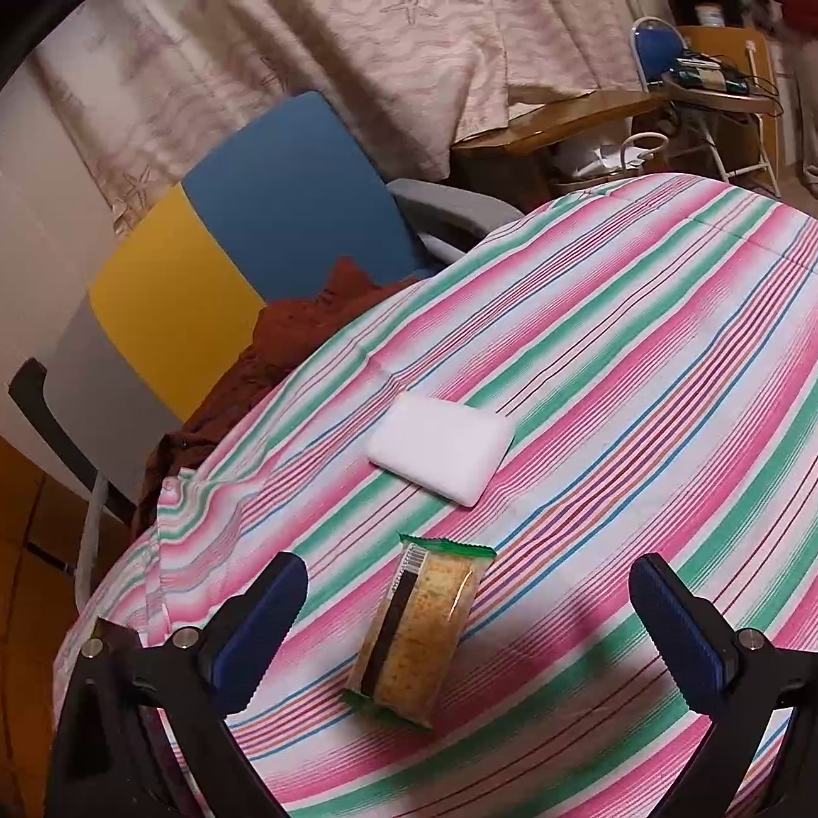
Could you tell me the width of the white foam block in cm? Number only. 5.8
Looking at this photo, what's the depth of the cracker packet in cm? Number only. 18.0
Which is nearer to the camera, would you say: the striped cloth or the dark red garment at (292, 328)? striped cloth
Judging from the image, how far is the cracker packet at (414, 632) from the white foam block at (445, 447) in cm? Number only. 11.2
